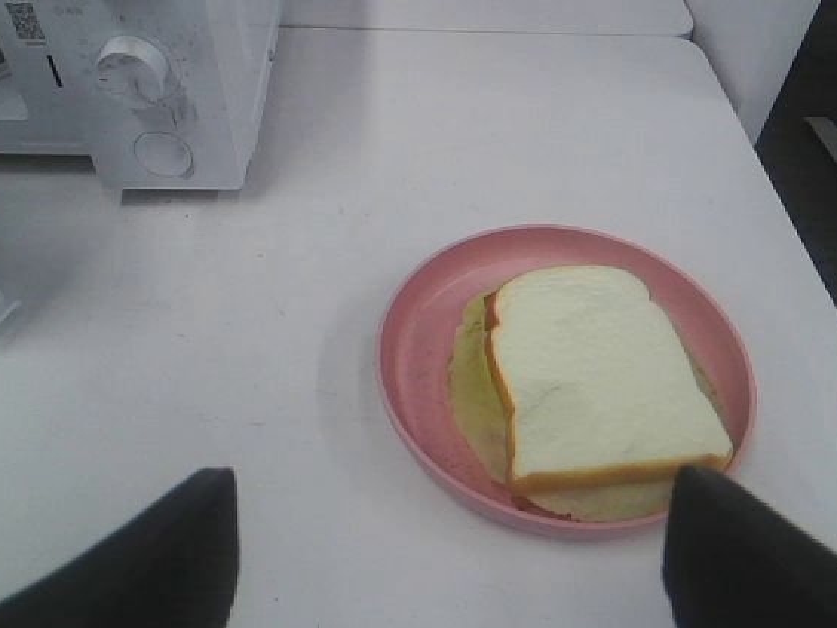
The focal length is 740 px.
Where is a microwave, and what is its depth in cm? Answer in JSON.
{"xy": [150, 88], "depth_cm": 42.6}
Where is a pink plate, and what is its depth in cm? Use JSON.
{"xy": [423, 312], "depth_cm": 45.1}
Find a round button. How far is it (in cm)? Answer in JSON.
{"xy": [163, 155], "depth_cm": 48.1}
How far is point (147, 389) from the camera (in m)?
0.421
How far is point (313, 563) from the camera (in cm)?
36.1
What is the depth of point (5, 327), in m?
0.445
